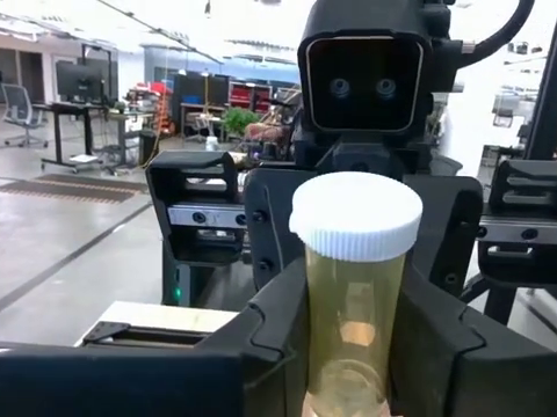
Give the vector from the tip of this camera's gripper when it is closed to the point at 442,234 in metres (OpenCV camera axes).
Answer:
(0.040, -0.010, 0.028)

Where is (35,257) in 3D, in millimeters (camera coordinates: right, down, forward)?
(-1759, 360, 2903)

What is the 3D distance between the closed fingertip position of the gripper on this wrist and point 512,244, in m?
0.092

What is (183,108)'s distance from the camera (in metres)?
5.419

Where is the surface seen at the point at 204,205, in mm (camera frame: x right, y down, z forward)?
(-34, -1, 181)

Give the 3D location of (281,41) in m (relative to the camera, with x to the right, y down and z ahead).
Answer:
(0.048, -2.204, 4.961)

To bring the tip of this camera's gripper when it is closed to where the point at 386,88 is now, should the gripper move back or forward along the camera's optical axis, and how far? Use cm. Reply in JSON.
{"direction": "forward", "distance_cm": 4.4}

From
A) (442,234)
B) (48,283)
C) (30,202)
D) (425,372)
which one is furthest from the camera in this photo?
(30,202)

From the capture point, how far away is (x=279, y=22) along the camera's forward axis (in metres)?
4.889

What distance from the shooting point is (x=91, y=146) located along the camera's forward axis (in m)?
5.335

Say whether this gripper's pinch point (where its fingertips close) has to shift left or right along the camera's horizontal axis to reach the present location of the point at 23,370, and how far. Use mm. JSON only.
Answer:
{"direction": "left", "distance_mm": 44}

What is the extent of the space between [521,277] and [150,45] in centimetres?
577.3

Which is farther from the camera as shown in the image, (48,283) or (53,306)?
(48,283)

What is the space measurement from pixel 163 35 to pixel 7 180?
256.6cm

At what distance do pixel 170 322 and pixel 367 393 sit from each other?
77.6cm

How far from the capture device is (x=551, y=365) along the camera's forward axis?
3.6 cm

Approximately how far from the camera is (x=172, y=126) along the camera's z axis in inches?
216.73

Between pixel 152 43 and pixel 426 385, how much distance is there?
5.817 metres

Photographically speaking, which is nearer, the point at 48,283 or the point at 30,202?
the point at 48,283

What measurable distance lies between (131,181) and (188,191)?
519.6cm

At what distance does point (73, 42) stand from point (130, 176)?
6.279 ft

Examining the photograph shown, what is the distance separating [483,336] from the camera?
0.059 metres

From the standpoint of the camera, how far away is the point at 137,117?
5.398m

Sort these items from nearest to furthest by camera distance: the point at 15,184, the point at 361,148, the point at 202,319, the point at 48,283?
the point at 361,148
the point at 202,319
the point at 48,283
the point at 15,184

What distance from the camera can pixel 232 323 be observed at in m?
0.068

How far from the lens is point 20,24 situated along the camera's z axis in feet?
16.861
